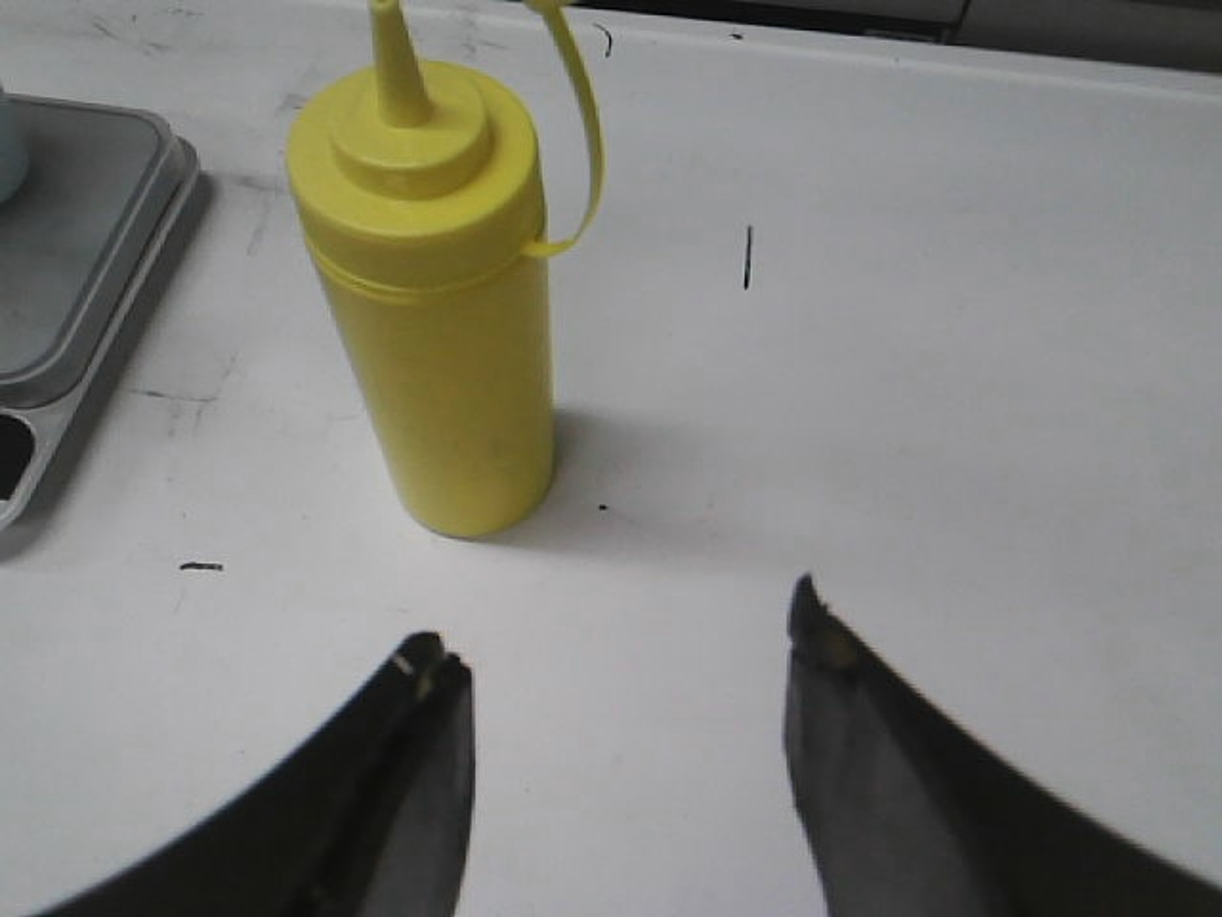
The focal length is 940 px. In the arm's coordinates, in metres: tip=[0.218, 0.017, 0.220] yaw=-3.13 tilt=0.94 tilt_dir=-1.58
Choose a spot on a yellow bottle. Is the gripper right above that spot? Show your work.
Yellow bottle: pixel (445, 325)
Where the gripper would land: (609, 914)
Error right in the image ≈ -0.042 m
Error up in the image ≈ 0.118 m
Image right, in the arm's axes = (cos(yaw), sin(yaw)) = (cos(-3.13), sin(-3.13)) = (-1.000, -0.012)
Image up, in the arm's axes = (-sin(yaw), cos(yaw)) = (0.012, -1.000)
Move = error right × image right + error up × image up = -0.042 × (-1.000, -0.012) + 0.118 × (0.012, -1.000) = (0.043, -0.117) m
Target = tip + move = (0.218, 0.017) + (0.043, -0.117) = (0.261, -0.100) m
Length of the move = √(0.043² + (-0.117)²) = 0.125 m
Lined up (within 0.02 m)? 0.125 ≥ 0.02, so no
